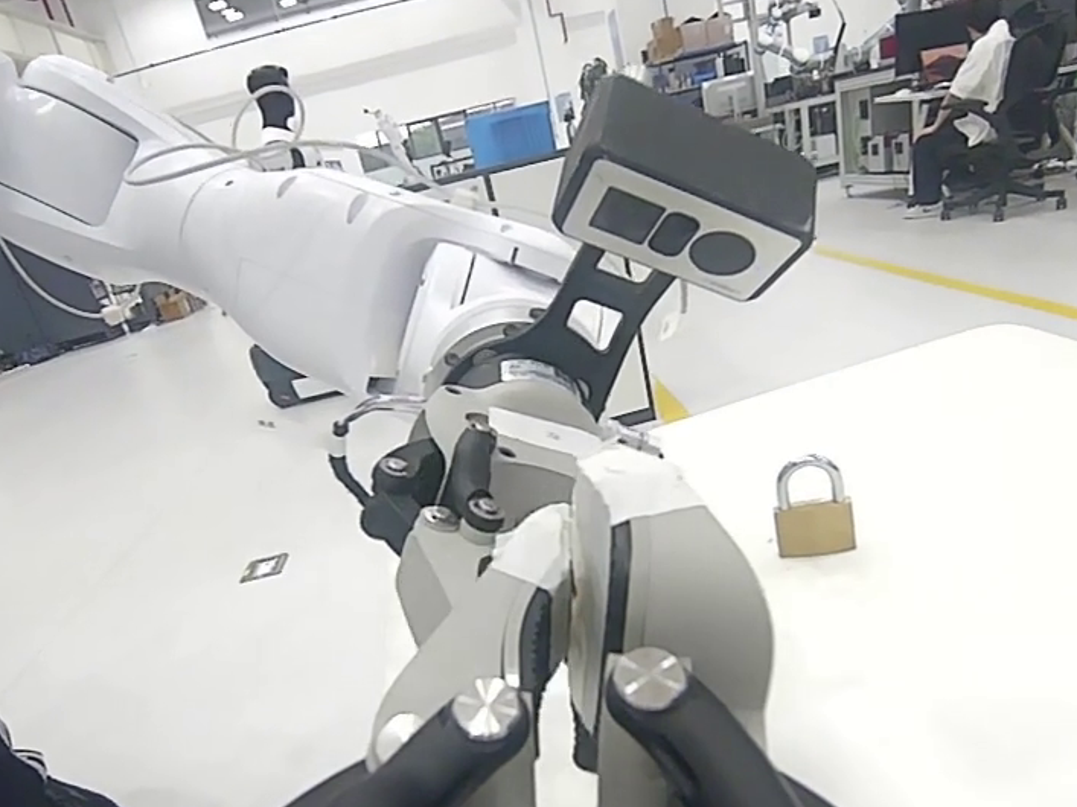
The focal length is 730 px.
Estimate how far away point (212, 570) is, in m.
2.09
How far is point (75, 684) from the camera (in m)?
1.69
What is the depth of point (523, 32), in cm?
591.4
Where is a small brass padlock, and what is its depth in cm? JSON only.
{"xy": [805, 526], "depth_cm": 43.0}
